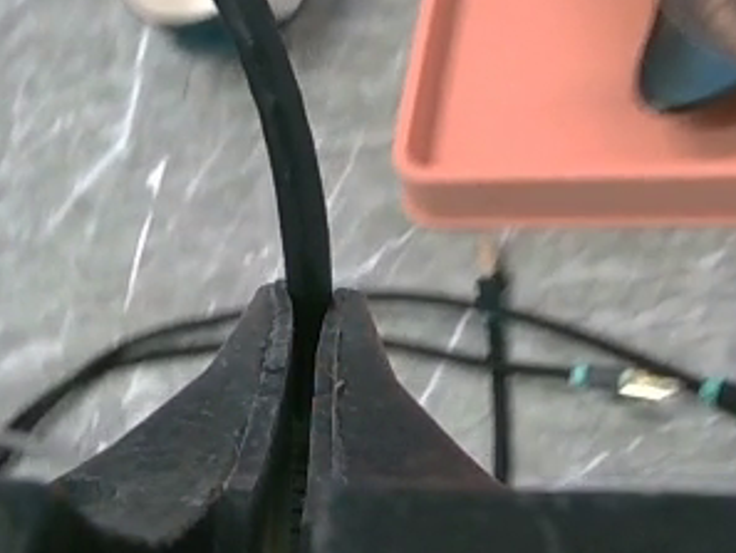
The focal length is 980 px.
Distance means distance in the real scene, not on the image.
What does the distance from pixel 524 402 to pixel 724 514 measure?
40.5 cm

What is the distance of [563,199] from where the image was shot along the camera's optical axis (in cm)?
44.8

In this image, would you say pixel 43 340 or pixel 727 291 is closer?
pixel 727 291

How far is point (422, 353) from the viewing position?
1.489ft

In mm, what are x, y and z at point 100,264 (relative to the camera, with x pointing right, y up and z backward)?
(-148, 7, -537)

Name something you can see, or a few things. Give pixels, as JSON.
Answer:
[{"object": "black cable", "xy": [298, 187]}]

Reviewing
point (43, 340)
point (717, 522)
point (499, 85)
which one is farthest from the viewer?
point (43, 340)

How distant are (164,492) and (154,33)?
572 millimetres

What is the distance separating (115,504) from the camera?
2.76 inches

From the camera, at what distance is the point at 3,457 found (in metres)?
0.499

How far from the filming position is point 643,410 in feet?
1.366

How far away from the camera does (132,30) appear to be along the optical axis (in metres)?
0.614

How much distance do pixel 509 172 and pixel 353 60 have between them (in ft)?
0.490

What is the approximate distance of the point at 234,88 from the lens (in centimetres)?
56.5

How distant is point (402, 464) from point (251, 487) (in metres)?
0.013

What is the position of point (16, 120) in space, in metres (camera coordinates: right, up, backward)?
(-0.225, 0.099, -0.609)

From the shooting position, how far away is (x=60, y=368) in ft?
1.690

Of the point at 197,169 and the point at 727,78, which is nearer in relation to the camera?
the point at 727,78
